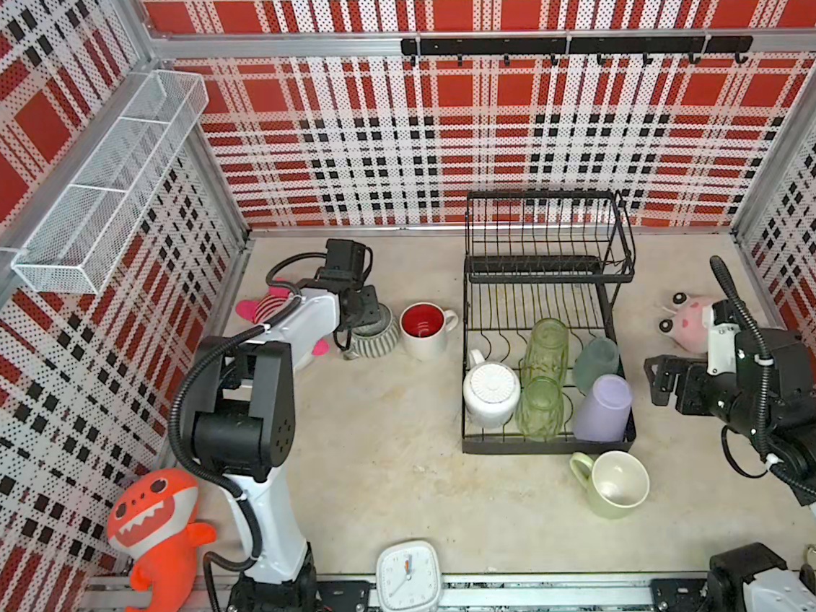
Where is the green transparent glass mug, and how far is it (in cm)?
(539, 409), 84.8 cm
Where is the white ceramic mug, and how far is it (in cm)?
(492, 390), 85.3 cm
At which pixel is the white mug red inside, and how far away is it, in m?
(424, 327), 1.034 m
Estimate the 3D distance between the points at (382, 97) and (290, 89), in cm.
17.3
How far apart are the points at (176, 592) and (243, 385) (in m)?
0.416
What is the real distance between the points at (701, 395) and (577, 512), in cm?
31.2
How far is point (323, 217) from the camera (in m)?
1.272
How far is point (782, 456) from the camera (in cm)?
49.8
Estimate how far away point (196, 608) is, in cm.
76.4
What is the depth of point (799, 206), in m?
1.071
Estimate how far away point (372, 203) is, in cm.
124.5
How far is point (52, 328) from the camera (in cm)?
71.9
